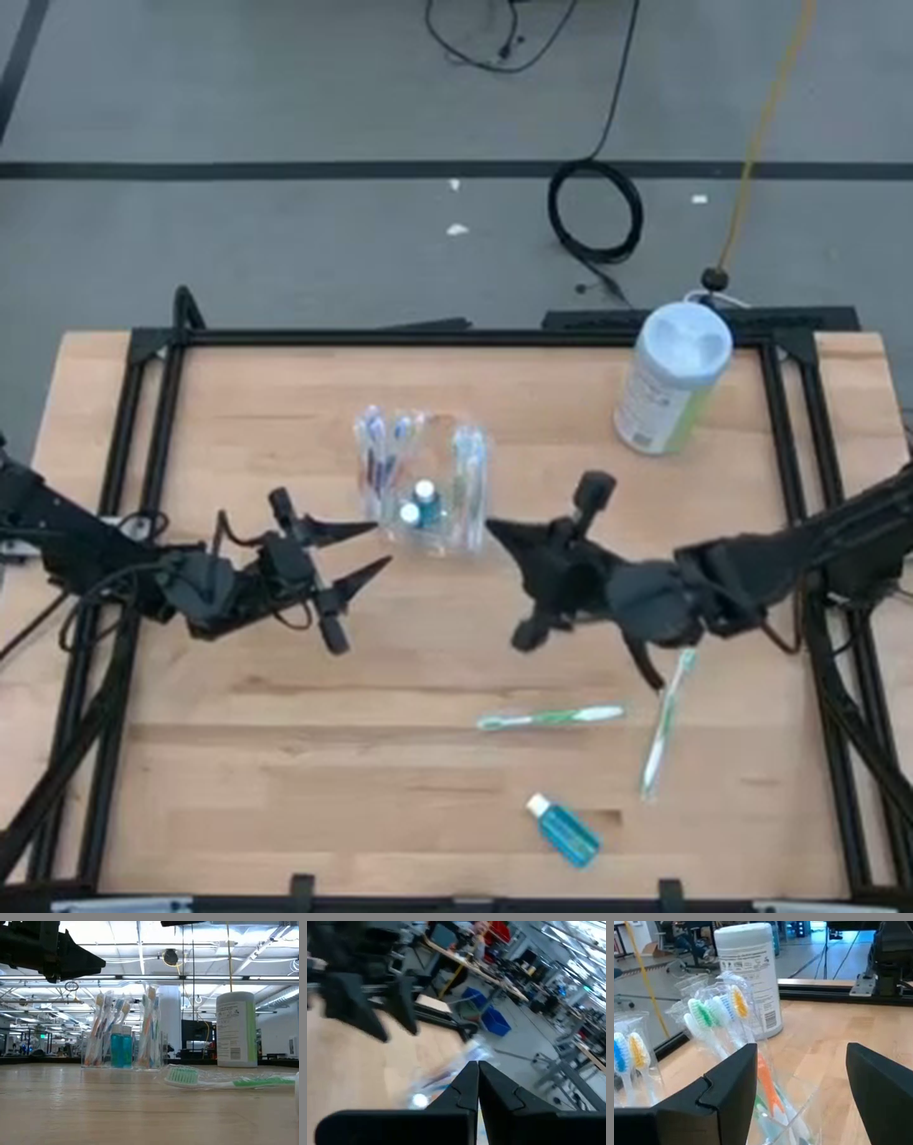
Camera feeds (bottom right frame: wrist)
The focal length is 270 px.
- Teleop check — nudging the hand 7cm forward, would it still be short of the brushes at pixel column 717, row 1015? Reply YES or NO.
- YES.
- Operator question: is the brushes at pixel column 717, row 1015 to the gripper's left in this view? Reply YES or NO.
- YES.
